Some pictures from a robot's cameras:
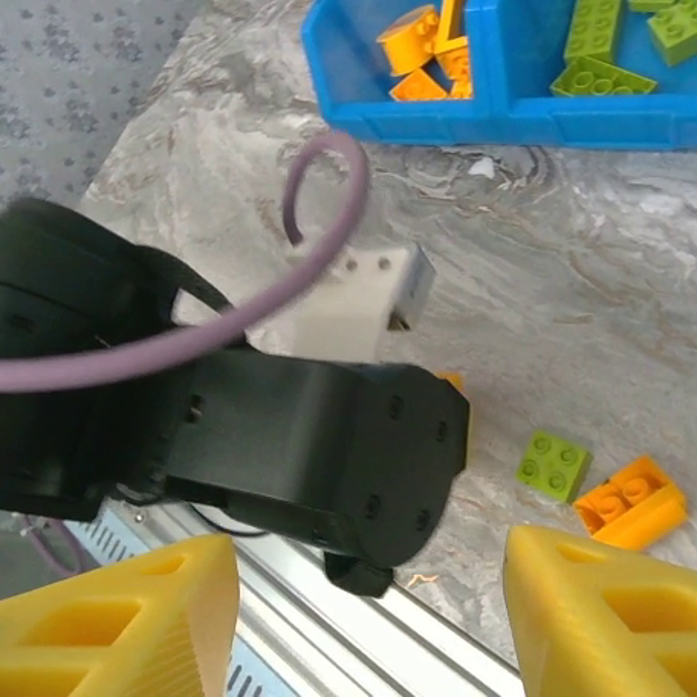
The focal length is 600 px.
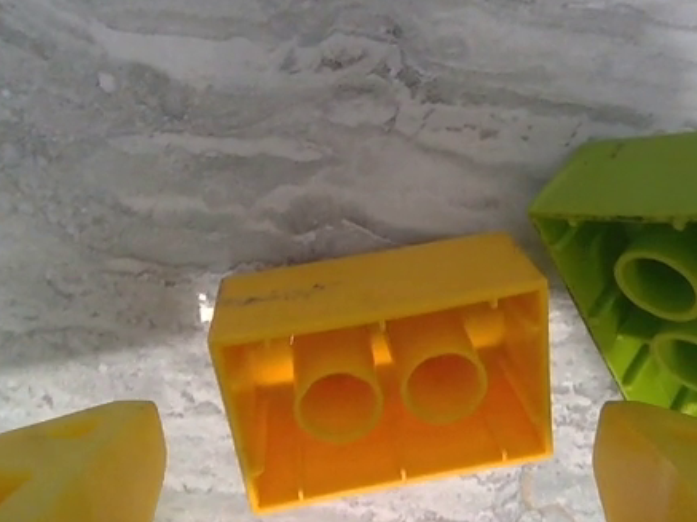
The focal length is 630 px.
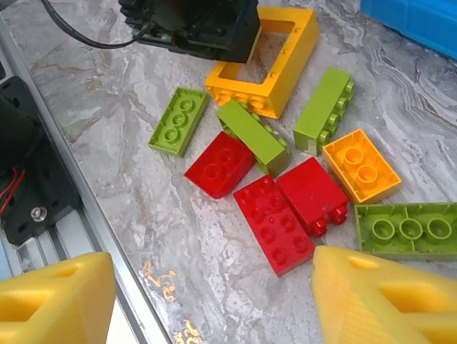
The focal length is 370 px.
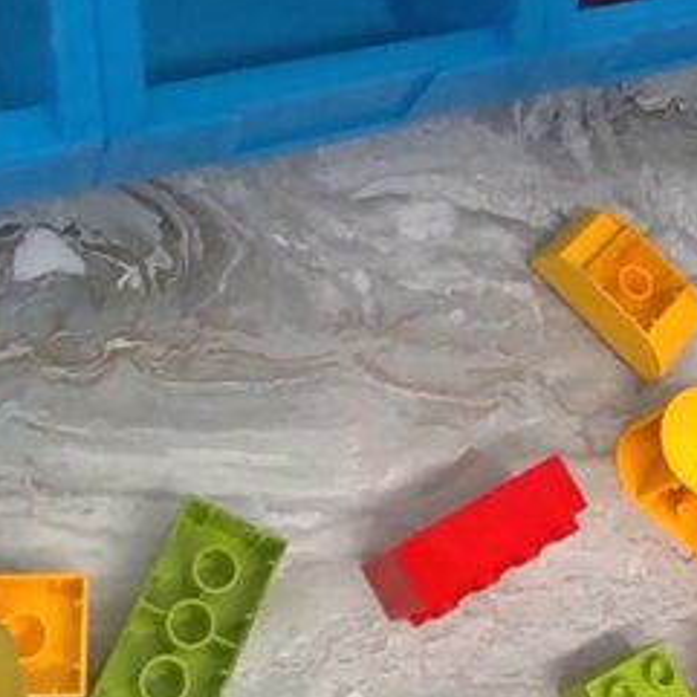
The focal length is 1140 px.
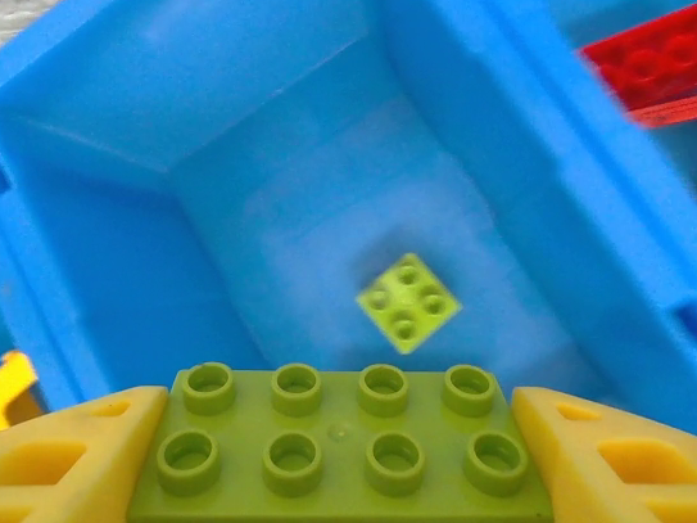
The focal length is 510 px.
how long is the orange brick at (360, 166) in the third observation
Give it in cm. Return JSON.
{"answer_cm": 4.9}

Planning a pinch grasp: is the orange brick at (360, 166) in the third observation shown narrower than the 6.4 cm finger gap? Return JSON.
{"answer": true}

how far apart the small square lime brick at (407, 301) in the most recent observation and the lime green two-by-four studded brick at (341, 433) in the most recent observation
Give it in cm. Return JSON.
{"answer_cm": 13.9}

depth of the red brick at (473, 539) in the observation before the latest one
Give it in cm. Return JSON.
{"answer_cm": 33.2}

